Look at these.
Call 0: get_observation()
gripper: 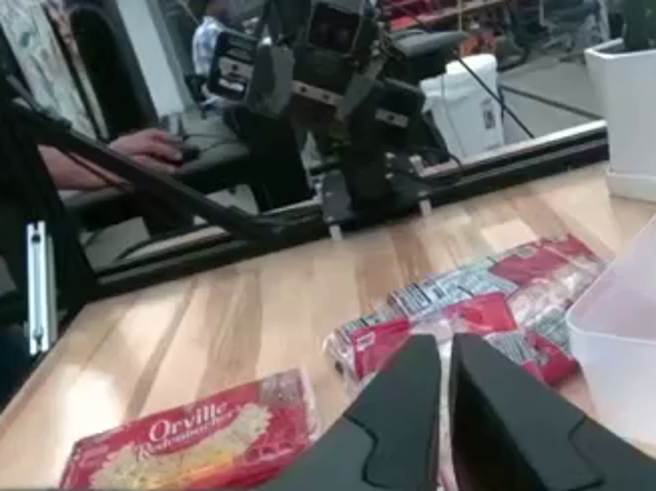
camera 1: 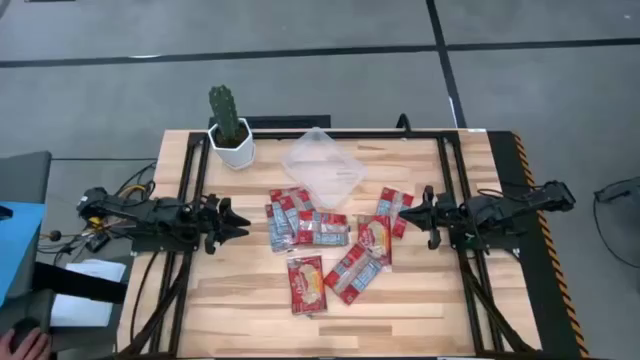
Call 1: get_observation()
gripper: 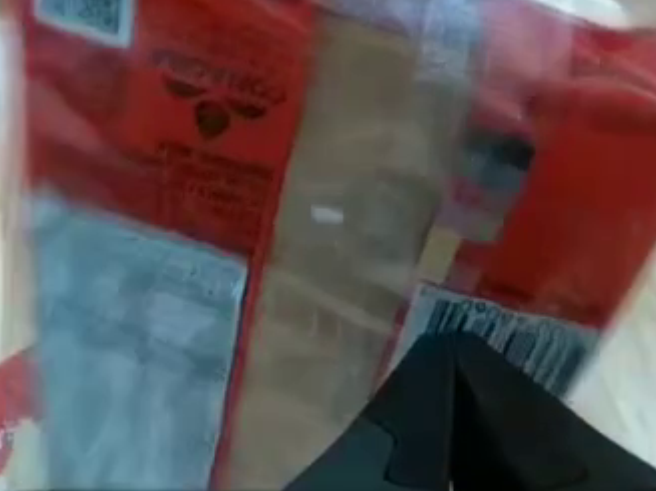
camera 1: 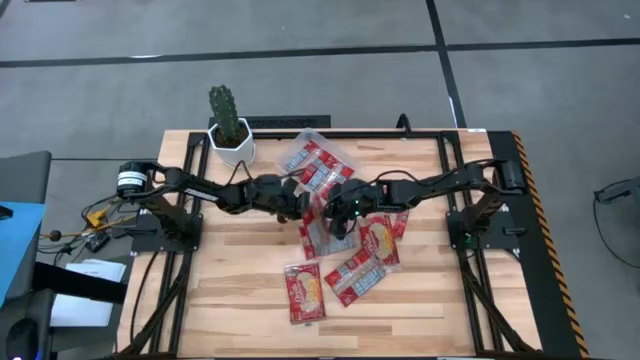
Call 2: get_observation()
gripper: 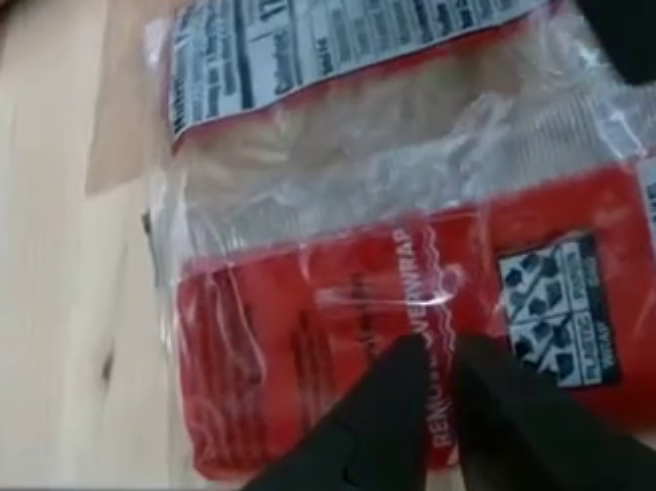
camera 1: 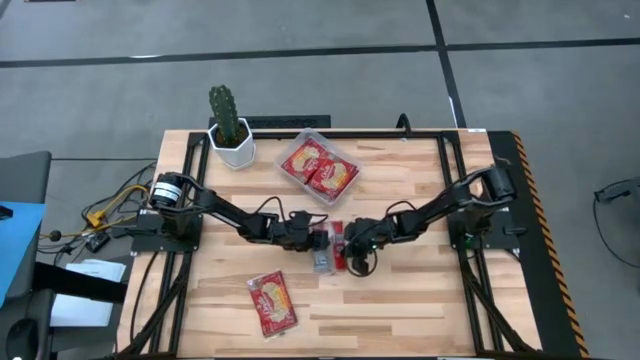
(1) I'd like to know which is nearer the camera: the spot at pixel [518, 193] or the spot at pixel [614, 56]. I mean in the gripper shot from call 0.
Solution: spot at pixel [614, 56]
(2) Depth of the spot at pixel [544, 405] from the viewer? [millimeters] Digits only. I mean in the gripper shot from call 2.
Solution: 76
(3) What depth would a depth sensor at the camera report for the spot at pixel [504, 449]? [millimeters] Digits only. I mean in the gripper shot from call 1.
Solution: 67
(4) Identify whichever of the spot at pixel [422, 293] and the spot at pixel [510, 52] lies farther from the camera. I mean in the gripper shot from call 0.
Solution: spot at pixel [510, 52]
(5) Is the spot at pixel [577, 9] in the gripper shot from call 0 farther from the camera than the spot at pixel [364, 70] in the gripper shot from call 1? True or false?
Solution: True.
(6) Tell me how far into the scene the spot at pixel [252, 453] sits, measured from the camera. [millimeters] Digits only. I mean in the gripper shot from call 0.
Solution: 376
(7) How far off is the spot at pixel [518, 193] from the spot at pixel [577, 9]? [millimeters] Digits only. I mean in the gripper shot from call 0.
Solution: 4347
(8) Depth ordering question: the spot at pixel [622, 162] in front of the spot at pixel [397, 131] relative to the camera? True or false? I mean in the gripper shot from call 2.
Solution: True.
